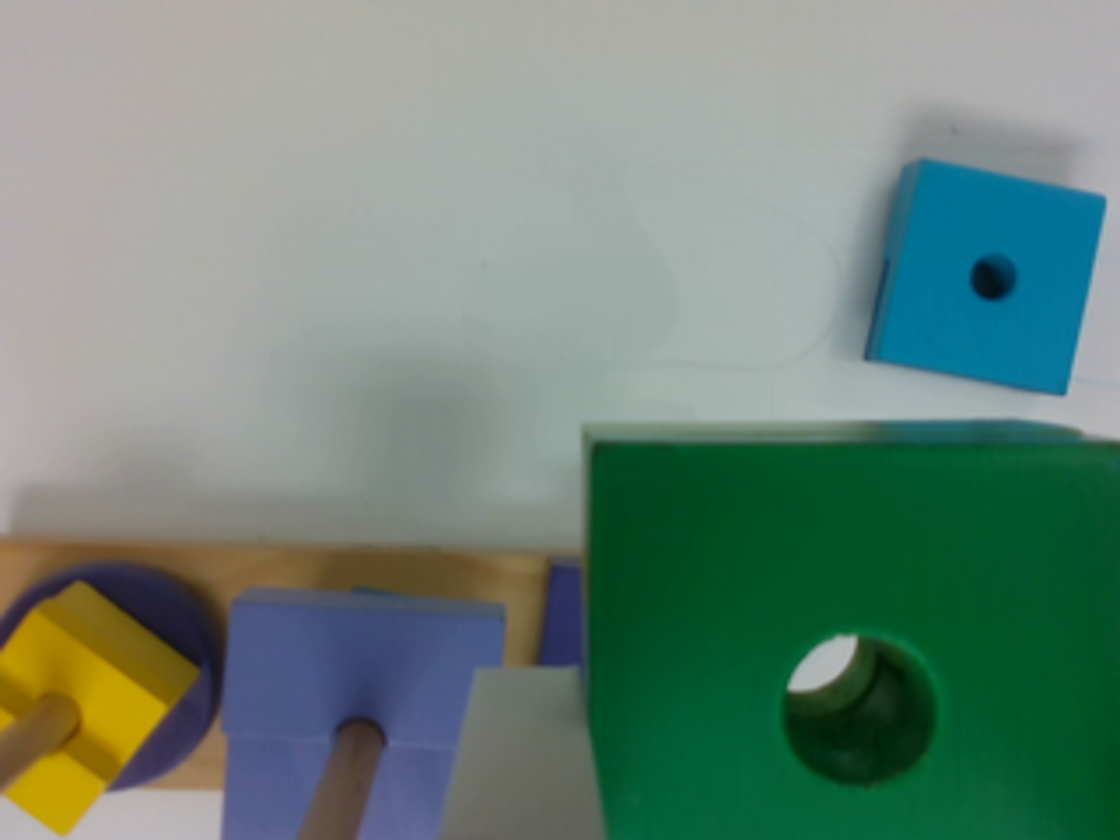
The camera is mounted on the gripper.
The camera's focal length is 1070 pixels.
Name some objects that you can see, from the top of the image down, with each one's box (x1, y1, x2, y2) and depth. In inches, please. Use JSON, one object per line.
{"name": "blue block", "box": [868, 161, 1106, 396], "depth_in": 15.2}
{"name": "wooden peg board", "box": [0, 542, 550, 791], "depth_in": 14.7}
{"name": "purple round disc", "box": [0, 560, 220, 791], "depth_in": 14.0}
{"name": "blue block", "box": [539, 560, 584, 668], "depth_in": 14.2}
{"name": "yellow block", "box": [0, 581, 200, 833], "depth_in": 12.8}
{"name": "blue block", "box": [224, 588, 504, 840], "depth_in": 12.0}

